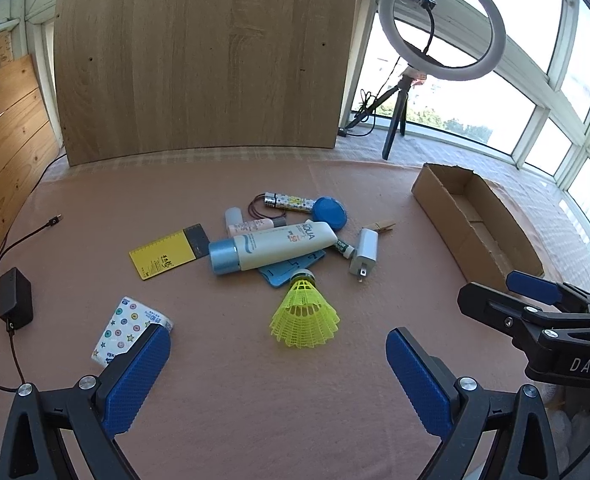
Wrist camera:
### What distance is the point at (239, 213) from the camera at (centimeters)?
32.5

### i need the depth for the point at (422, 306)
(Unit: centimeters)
29.0

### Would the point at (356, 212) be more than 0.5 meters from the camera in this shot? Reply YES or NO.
NO

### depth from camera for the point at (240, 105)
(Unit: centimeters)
40.9

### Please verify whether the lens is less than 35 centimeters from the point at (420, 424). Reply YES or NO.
YES

